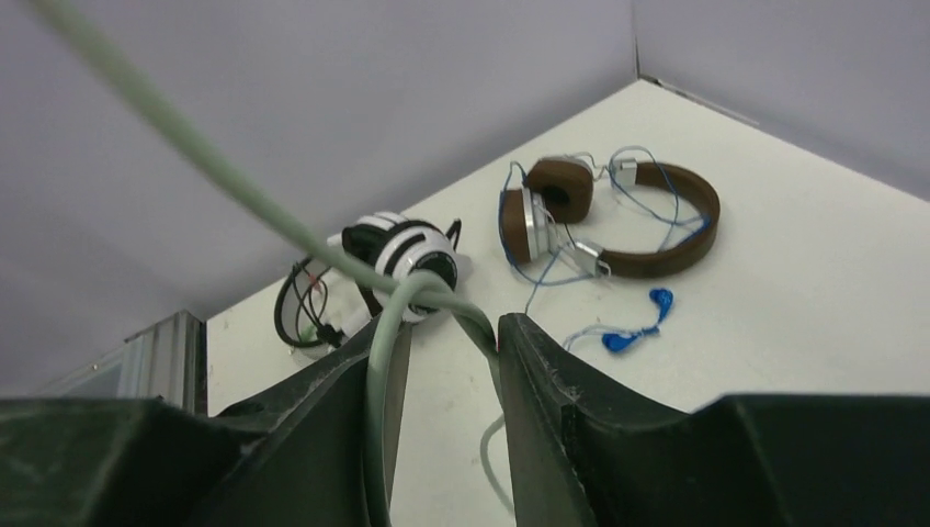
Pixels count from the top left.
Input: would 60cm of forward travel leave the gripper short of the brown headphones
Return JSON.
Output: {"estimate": false}
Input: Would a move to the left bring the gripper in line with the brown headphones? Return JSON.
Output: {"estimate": false}
